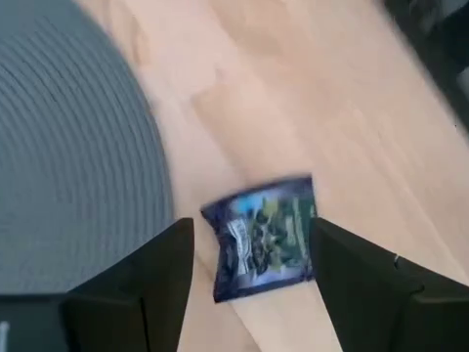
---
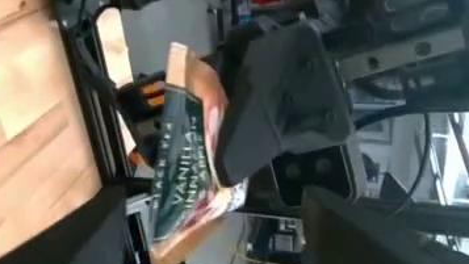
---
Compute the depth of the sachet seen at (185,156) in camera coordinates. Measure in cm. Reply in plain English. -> About 13 centimetres.
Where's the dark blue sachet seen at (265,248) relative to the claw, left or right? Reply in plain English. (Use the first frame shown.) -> The dark blue sachet seen at (265,248)? right.
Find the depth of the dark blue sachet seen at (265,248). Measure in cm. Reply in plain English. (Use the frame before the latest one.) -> Around 19 centimetres.
